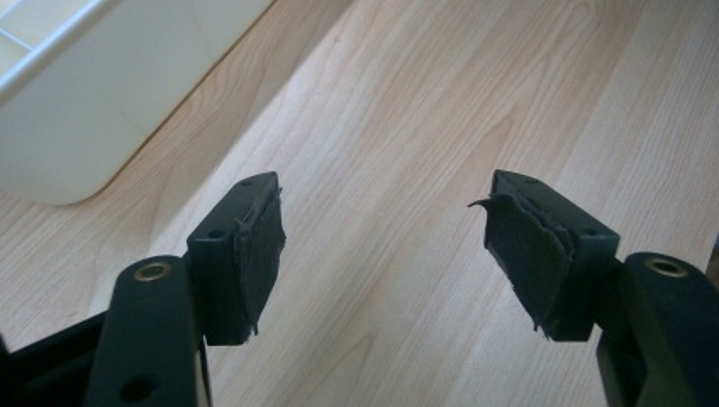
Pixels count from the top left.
> Pixel column 509, row 48 — depth?
a. 0.225 meters b. 0.117 meters
a.
> Estimate how far pixel column 582, row 61 lies from pixel column 658, row 107 in the physical scene.
a. 0.090 meters b. 0.050 meters c. 0.163 meters
b.
> What's the depth of pixel column 51, row 94 in this frame?
a. 0.288 meters b. 0.137 meters
b.
> Along the viewing direction, how far away is pixel column 562, row 85?
a. 0.217 meters b. 0.892 meters c. 0.440 meters
a.
> Give me the range from the camera to pixel column 582, row 61.
a. 0.222 meters b. 0.483 meters
a.
> How far does the camera sit from pixel column 82, row 211?
a. 0.186 meters b. 0.102 meters
a.
> How far into the scene is pixel column 658, row 107, counting from the camera?
a. 0.315 meters b. 0.144 meters c. 0.213 meters d. 0.097 meters
c.
